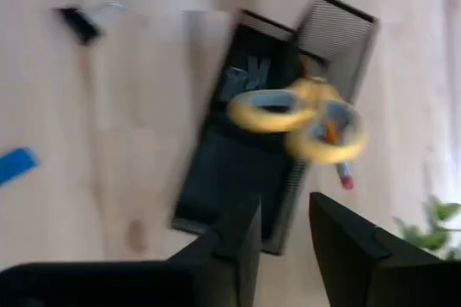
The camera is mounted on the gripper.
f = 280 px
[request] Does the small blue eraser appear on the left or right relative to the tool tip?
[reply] Left!
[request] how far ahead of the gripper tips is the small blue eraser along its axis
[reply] About 0.134 m along the axis.
